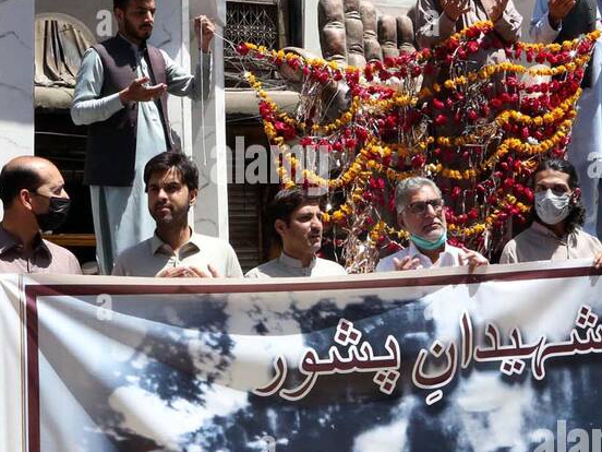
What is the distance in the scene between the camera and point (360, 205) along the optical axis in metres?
5.29

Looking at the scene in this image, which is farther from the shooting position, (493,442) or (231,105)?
(231,105)

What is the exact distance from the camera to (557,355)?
3.79 m

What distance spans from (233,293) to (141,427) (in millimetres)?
574

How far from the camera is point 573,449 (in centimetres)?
375

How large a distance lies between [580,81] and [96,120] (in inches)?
106

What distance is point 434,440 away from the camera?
3543mm

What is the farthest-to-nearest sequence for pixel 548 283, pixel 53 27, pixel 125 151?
pixel 53 27
pixel 125 151
pixel 548 283

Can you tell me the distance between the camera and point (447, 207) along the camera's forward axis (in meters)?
5.15

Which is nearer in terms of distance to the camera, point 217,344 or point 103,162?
point 217,344

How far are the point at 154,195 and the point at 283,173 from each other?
143 cm

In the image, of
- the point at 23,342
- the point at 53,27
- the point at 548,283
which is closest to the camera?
the point at 23,342

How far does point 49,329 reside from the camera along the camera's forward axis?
3.13 meters

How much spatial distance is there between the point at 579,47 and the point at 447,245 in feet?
6.39

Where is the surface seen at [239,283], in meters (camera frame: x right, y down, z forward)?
(-0.22, 0.20, 3.42)

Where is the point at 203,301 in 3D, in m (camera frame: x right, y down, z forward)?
(-0.35, 0.27, 3.37)

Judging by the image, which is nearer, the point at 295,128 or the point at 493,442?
the point at 493,442

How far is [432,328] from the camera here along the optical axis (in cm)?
362

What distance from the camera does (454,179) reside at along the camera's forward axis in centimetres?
517

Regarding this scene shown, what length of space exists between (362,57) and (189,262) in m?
7.02

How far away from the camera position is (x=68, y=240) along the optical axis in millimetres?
12928

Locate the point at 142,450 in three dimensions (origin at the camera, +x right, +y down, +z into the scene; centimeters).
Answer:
(-53, 74, 317)

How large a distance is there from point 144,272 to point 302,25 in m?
10.2
